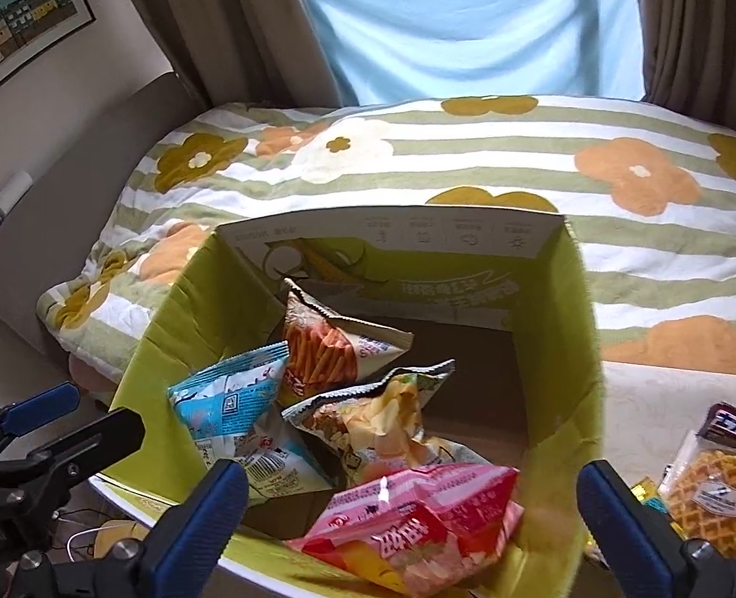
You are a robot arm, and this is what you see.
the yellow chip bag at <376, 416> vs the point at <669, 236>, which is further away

point at <669, 236>

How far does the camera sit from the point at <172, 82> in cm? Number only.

121.9

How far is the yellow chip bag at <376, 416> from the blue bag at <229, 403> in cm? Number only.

10.4

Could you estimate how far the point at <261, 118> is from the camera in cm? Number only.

123.8

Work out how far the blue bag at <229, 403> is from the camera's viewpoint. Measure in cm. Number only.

24.9

